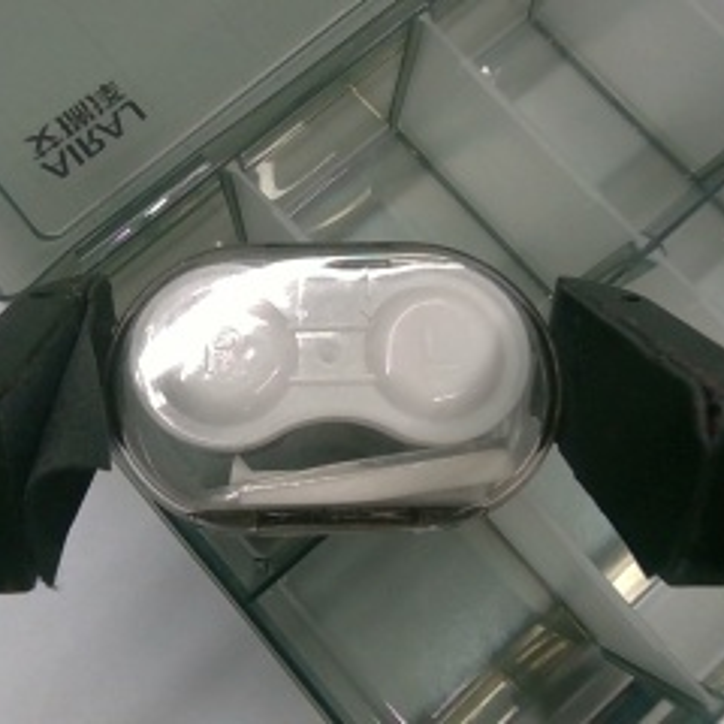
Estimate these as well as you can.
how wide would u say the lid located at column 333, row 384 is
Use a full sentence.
A gripper closing on the lid located at column 333, row 384 needs an opening of about 1.4 inches.
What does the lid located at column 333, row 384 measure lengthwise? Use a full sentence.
The physical length of the lid located at column 333, row 384 comes to roughly 2.3 inches.
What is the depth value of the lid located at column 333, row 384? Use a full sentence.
The distance from the camera to the lid located at column 333, row 384 is 3.3 inches.
